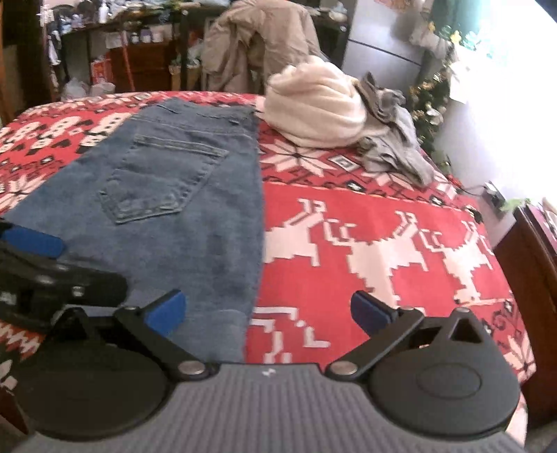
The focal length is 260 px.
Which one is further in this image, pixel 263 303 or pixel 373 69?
pixel 373 69

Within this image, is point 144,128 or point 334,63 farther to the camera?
point 334,63

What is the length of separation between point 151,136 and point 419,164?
1.169ft

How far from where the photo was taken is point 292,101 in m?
0.323

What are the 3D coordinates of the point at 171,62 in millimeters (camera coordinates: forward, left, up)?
(1414, 662, 1146)

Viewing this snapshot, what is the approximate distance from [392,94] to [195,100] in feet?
1.165

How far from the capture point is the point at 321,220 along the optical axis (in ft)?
0.796

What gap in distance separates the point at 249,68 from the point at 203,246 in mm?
1131

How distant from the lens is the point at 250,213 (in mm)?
220

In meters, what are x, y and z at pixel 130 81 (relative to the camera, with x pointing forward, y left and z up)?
(1.333, 0.909, 0.984)

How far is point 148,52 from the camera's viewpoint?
1.307 meters

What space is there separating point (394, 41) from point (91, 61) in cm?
244.3

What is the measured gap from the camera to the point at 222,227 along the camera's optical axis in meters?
0.203

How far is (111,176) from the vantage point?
0.758ft

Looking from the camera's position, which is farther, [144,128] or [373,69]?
[373,69]

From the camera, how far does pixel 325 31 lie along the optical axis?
116.8cm

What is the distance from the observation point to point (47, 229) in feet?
0.585
